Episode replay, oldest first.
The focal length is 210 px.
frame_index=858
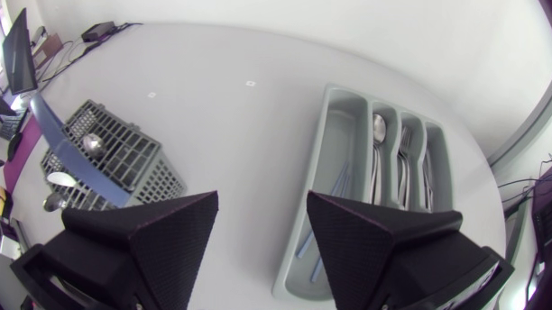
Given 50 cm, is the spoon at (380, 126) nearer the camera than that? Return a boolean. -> true
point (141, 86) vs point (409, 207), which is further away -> point (141, 86)
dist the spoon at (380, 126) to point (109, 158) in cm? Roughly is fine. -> ~43 cm
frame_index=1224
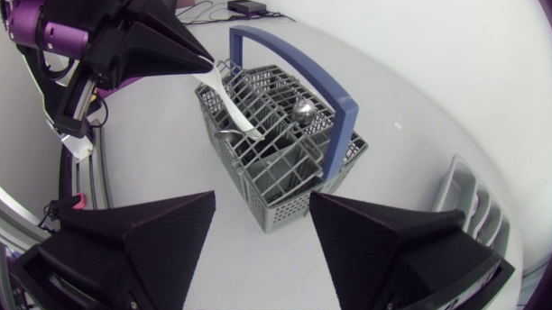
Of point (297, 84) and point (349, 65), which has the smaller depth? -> point (297, 84)
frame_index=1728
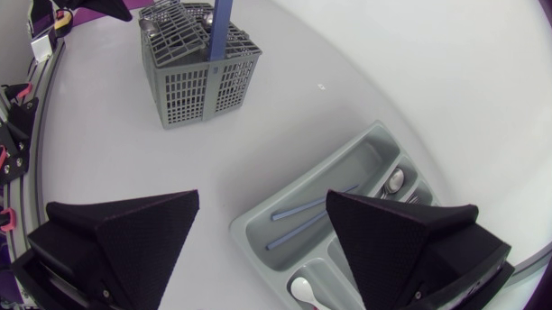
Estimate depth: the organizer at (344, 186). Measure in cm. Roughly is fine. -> ~34 cm
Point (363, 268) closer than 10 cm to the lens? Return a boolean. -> true
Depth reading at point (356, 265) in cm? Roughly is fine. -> ~7 cm
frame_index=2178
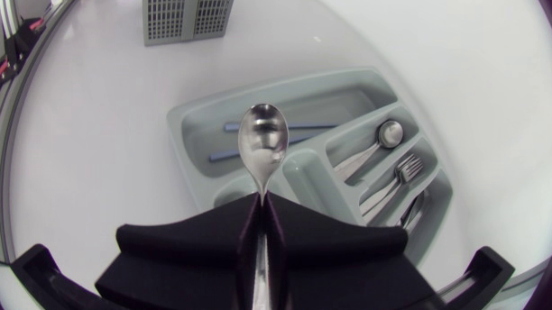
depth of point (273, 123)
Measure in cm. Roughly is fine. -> ~10 cm
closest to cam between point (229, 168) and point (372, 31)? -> point (229, 168)
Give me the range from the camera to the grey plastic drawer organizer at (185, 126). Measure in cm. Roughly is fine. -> ~18 cm
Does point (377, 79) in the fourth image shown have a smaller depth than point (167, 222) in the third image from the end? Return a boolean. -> false
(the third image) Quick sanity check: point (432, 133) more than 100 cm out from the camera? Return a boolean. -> false
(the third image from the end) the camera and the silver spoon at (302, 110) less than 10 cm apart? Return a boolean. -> false
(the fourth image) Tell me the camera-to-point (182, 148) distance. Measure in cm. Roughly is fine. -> ~16 cm
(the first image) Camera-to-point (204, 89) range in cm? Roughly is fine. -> ~41 cm
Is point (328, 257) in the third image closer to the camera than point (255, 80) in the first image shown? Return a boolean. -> true
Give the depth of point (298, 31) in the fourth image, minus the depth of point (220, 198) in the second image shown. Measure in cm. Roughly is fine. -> 10 cm
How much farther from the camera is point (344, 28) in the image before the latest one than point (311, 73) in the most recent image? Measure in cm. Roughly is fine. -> 37 cm
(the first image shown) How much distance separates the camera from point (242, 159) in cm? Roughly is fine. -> ~33 cm
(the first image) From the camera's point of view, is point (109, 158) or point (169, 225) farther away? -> point (109, 158)
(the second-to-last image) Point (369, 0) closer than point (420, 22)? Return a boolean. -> false
